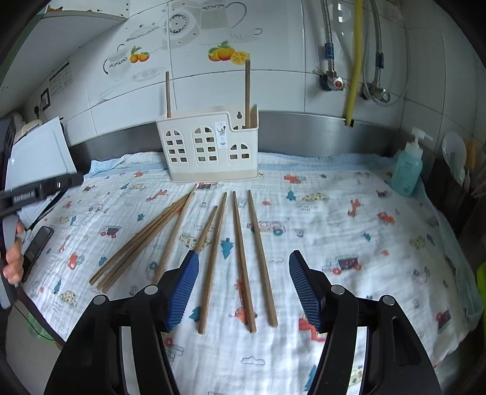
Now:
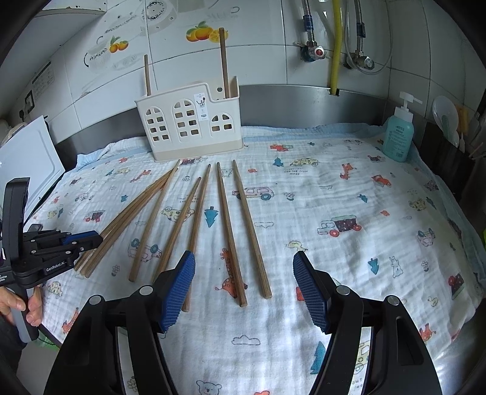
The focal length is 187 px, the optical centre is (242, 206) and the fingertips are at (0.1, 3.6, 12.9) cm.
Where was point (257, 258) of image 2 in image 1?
[267, 290]
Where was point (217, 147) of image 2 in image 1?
[233, 174]
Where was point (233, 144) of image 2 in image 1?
[249, 172]
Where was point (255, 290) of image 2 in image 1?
[264, 319]
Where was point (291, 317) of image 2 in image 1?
[293, 343]
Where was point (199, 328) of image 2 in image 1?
[212, 348]
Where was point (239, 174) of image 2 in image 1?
[253, 206]
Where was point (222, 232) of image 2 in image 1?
[237, 264]
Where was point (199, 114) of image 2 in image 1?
[218, 141]
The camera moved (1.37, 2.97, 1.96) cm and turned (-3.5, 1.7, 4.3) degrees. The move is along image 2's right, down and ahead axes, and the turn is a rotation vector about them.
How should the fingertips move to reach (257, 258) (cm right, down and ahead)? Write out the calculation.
Same point in image 1: (267, 290)
Lens distortion: too large to triangulate
Estimated depth ≈ 17.7 cm
Right of the camera = (x − centre x) × depth ÷ focal length = (257 − 242) × 17.7 ÷ 187 = 1.4 cm
Down from the camera = (y − centre y) × depth ÷ focal length = (258 − 206) × 17.7 ÷ 187 = 4.9 cm
From the fingertips = (right, down, depth) − fingertips = (1.4, 4.9, 17.7) − (0.1, 3.6, 12.9) = (1.3, 1.3, 4.8) cm
If I closed now, would that point be between the fingertips? no
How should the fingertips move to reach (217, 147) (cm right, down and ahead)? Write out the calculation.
Same point in image 1: (233, 174)
Lens distortion: too large to triangulate
Estimated depth ≈ 34.3 cm
Right of the camera ≈ -4.8 cm
Down from the camera ≈ -11.4 cm
From the fingertips = (right, down, depth) − fingertips = (-4.8, -11.4, 34.3) − (0.1, 3.6, 12.9) = (-4.9, -15.0, 21.4) cm
If I closed now, would that point be between the fingertips? no
